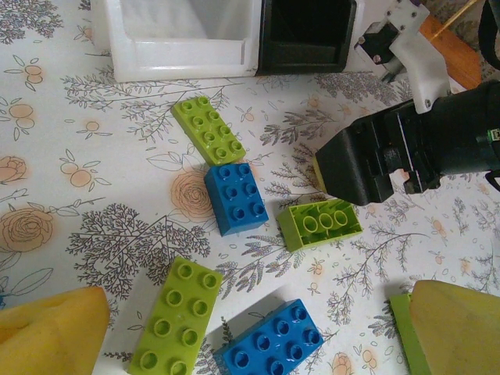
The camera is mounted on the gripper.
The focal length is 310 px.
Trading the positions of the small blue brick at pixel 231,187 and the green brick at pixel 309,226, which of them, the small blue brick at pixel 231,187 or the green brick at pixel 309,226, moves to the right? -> The small blue brick.
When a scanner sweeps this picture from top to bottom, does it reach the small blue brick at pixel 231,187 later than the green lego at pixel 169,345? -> No.
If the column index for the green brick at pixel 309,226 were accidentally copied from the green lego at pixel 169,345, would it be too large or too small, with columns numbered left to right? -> Too small.
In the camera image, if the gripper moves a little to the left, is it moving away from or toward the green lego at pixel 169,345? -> Toward.
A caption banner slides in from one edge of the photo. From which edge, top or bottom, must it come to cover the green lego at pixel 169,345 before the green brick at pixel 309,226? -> Bottom.
